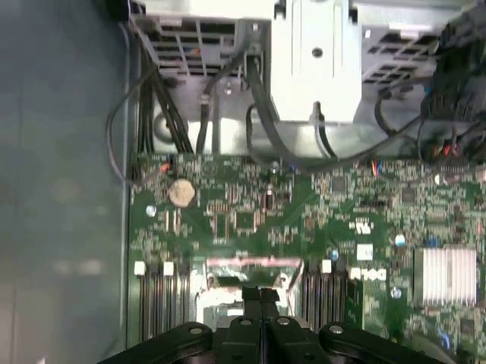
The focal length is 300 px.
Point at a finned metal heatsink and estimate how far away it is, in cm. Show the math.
Pixel: (444, 272)
Edge pixels: (414, 276), (475, 276)
Size in pixels = 475 - 414 = 61 px
Real size ≈ 5.0 cm
Depth = focal length × real size / size in pixels = 300 × 5.0 / 61 = 24.6 cm
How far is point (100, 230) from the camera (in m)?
0.187
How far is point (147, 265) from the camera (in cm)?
22.6
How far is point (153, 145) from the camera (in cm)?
24.8
